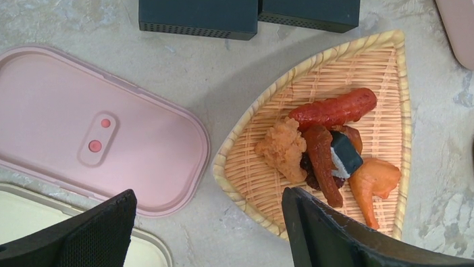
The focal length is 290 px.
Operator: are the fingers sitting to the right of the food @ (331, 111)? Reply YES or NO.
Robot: NO
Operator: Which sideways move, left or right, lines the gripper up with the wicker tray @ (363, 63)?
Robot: Right
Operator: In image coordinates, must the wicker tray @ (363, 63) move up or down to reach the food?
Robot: Down
